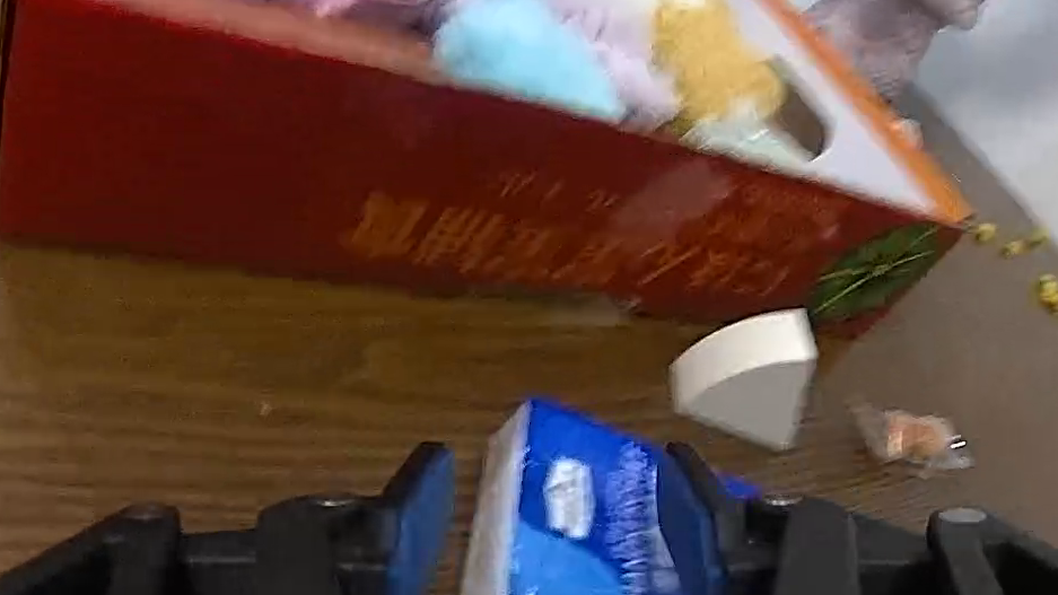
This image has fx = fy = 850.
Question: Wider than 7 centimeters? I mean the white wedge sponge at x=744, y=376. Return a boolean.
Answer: false

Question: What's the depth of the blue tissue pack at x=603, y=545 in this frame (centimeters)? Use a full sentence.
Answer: The camera sees the blue tissue pack at x=603, y=545 at a depth of 15.9 centimeters.

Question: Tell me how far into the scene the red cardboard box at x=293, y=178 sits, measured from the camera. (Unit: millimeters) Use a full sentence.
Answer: Looking through the camera, the red cardboard box at x=293, y=178 is about 184 millimeters away.

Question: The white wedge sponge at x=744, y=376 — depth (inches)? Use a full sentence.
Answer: The white wedge sponge at x=744, y=376 is at a depth of 9.6 inches.

